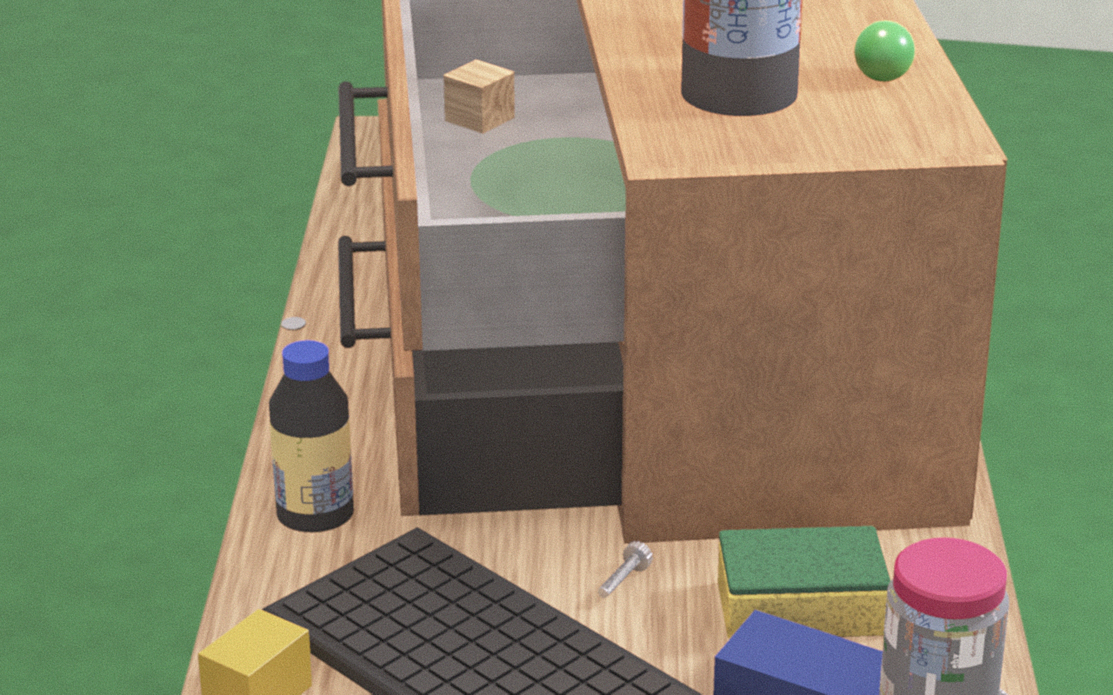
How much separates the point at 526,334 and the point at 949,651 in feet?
1.194

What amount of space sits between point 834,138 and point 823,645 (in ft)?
1.037

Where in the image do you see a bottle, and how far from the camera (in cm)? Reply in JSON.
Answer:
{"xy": [310, 442], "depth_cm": 157.7}

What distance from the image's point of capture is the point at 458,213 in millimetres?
1705

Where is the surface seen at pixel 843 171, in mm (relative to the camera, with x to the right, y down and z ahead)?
(174, -107, 1479)

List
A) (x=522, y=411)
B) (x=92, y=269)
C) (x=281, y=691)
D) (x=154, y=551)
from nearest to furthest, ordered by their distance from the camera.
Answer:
(x=281, y=691) < (x=522, y=411) < (x=154, y=551) < (x=92, y=269)

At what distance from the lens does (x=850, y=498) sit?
5.238ft

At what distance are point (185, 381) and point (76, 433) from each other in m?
0.196

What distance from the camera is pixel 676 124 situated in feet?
5.053

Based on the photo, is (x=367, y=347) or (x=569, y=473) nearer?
(x=569, y=473)

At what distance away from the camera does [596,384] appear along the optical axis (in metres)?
1.744

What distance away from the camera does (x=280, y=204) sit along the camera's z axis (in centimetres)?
405.4

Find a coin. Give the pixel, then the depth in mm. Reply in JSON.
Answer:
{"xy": [293, 323], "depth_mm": 1857}

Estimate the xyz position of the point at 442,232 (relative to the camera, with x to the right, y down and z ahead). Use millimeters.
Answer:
(-70, -71, 1502)

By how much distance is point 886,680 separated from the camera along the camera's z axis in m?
1.360

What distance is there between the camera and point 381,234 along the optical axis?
1.991m

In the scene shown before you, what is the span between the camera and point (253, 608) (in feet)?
5.042

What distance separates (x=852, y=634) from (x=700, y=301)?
0.226 m

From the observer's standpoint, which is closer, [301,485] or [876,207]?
[876,207]
